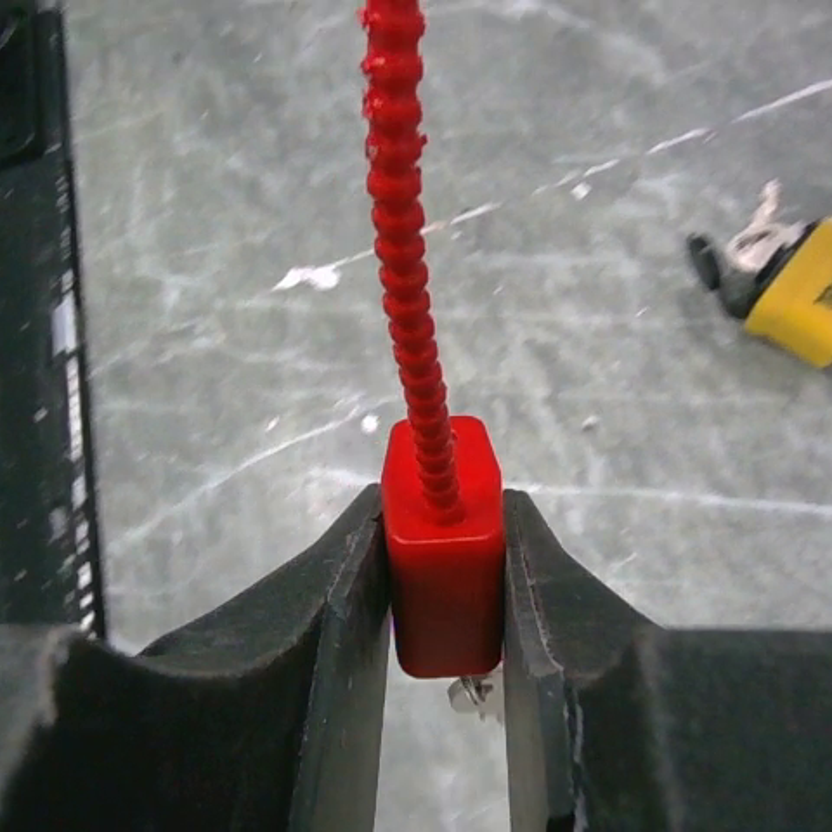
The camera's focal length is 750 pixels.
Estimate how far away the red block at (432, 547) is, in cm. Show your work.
Physical span ≈ 1.7 cm
Endpoints: (389, 549), (504, 544)
Span in pixels = √((504 − 389)² + (549 − 544)²) = 115 px
Distance = focal length × physical span ÷ span in pixels = 750 × 1.7 ÷ 115 = 11.1 cm
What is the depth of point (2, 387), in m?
0.378
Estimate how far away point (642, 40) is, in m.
0.366
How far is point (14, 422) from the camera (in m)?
0.370
